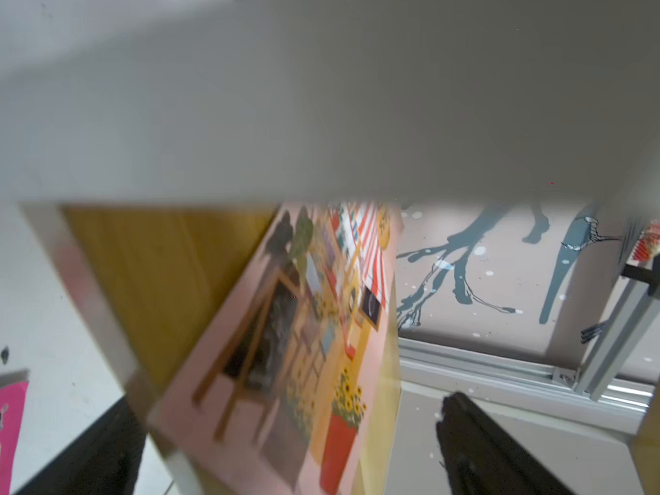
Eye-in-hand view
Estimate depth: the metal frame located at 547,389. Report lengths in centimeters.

56.7 cm

